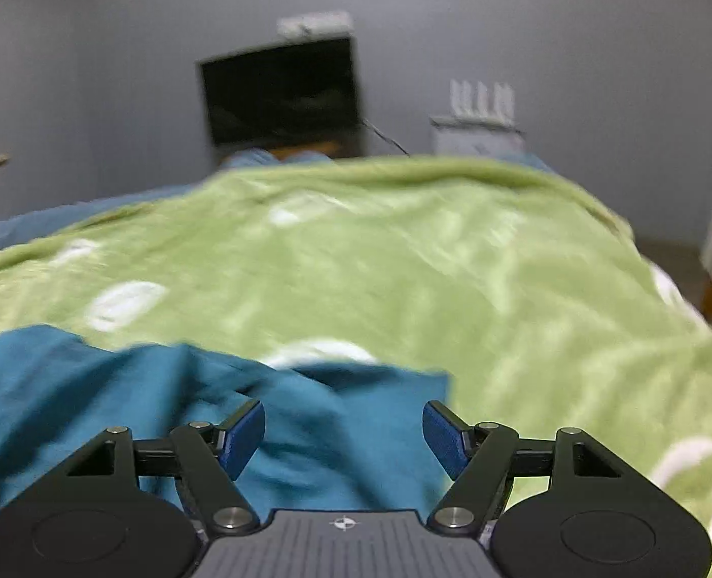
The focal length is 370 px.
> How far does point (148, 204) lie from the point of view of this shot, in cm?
72.2
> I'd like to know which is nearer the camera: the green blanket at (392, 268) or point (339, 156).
green blanket at (392, 268)
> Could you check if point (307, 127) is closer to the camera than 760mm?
No.
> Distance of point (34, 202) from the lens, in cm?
154.3
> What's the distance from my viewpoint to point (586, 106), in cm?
139.4
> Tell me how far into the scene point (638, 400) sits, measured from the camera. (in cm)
22.1
